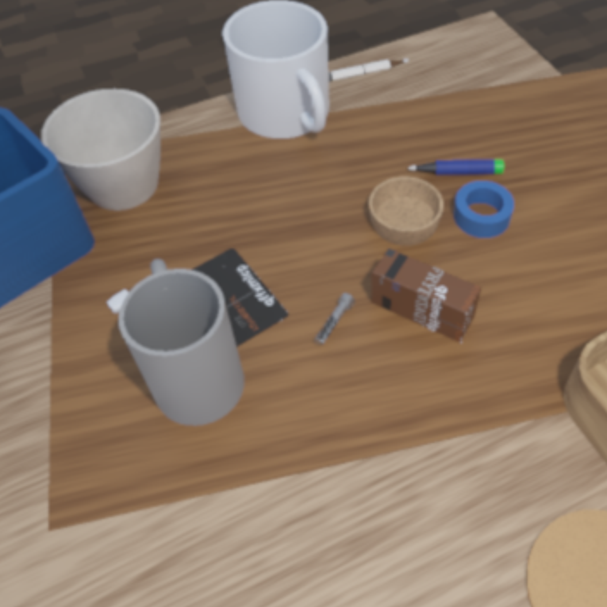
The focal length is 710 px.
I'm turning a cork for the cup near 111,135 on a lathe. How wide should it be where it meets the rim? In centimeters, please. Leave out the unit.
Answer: 9
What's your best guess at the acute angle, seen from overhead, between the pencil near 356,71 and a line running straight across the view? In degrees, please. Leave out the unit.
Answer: 16
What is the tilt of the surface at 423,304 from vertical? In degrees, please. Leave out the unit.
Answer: 1
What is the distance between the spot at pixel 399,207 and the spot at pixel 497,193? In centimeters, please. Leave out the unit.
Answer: 8
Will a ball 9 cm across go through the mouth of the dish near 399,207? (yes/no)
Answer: No
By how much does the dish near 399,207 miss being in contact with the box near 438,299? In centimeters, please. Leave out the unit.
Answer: 3
